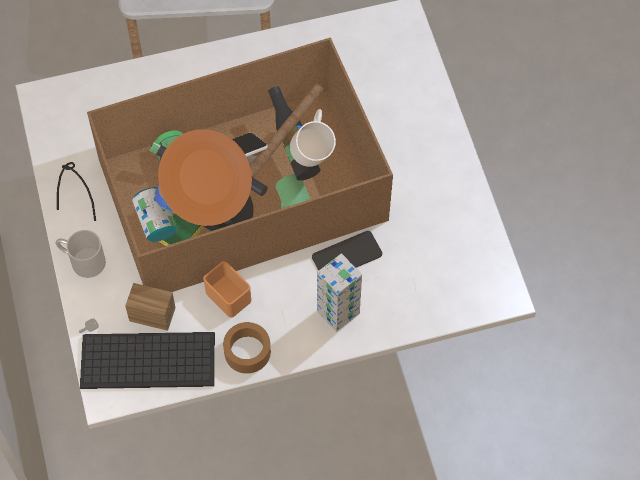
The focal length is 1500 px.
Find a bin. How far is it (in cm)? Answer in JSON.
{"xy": [227, 289], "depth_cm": 349.1}
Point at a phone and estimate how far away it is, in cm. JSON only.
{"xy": [352, 248], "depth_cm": 353.5}
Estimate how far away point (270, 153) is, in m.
3.47
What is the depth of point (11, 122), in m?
4.58
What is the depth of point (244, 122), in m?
3.70
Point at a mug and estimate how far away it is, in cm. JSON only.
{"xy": [313, 142], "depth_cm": 348.6}
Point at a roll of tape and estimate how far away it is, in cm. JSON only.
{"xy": [247, 332], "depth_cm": 341.8}
